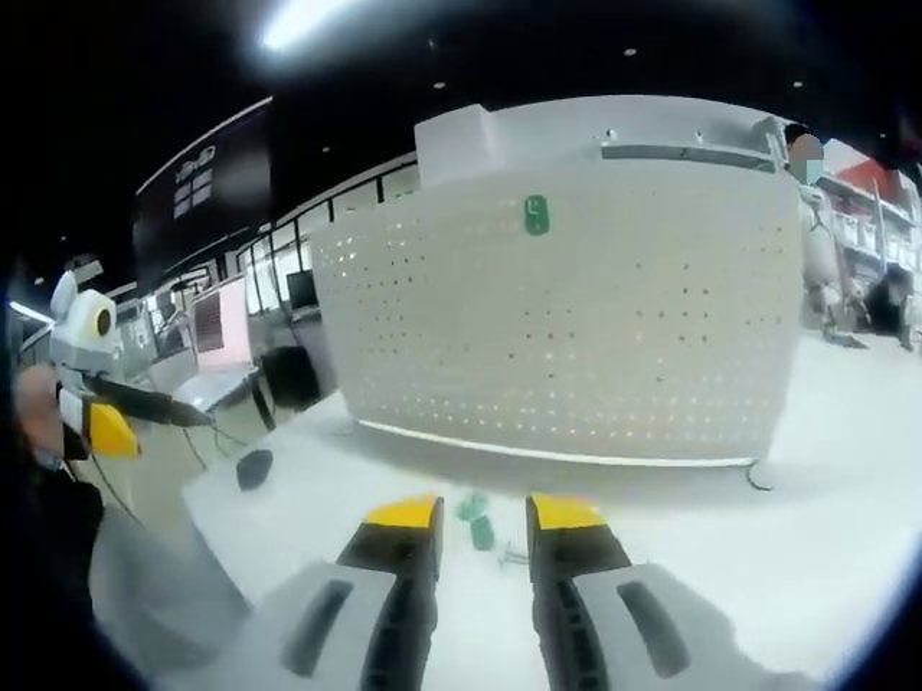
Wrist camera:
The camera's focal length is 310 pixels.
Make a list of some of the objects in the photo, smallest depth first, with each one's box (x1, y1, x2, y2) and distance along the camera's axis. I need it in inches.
metal screw: [498, 543, 529, 567]; 10.2 in
green plastic piece: [470, 515, 496, 551]; 11.1 in
white pegboard panel: [313, 160, 802, 465]; 11.5 in
green plastic piece: [524, 194, 550, 236]; 11.9 in
green plastic piece: [454, 492, 488, 523]; 12.9 in
black plastic object: [236, 449, 274, 491]; 15.5 in
black plastic object: [261, 346, 320, 410]; 92.3 in
black monitor: [287, 271, 318, 310]; 102.5 in

